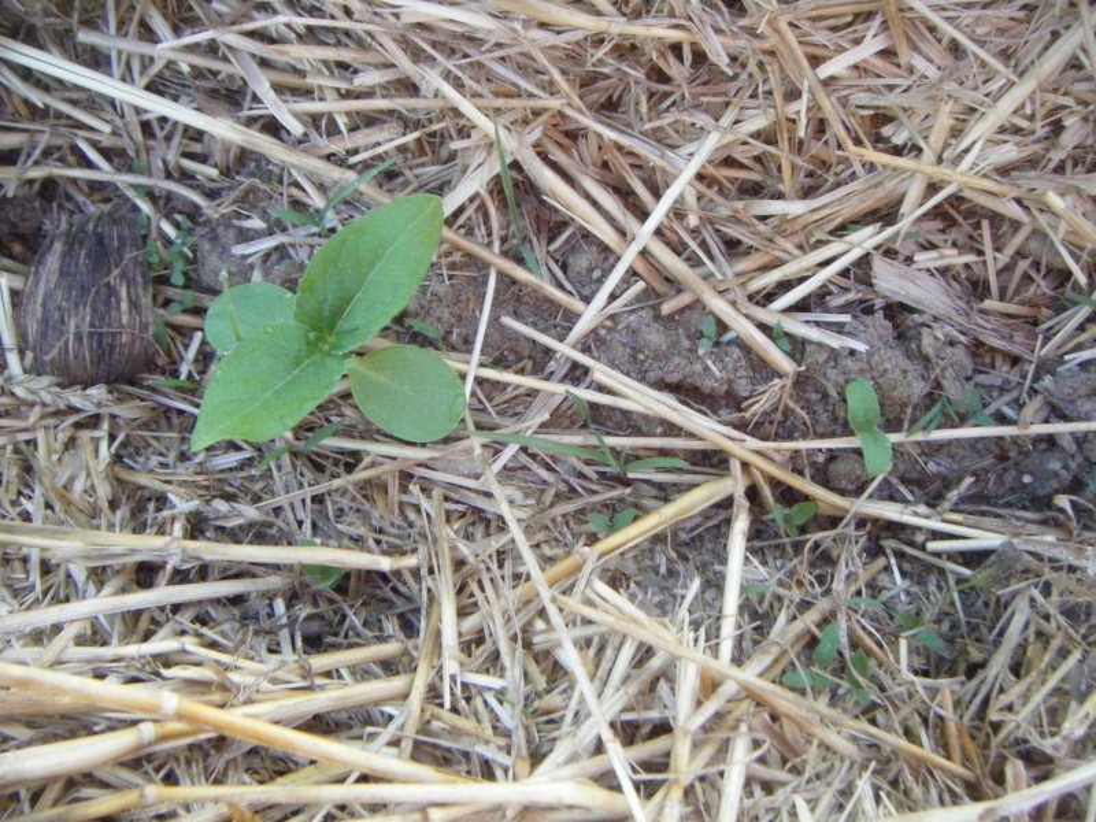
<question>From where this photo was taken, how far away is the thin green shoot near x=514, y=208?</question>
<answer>26.5 centimetres</answer>
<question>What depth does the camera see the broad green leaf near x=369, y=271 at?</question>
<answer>25.5 centimetres</answer>
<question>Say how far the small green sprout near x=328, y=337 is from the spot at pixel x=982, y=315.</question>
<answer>16.0 centimetres</answer>
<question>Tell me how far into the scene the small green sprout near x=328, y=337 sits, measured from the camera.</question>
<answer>25.7 centimetres</answer>
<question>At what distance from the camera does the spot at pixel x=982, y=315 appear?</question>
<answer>27.4 centimetres</answer>
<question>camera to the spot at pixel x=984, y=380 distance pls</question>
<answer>27.4 centimetres</answer>
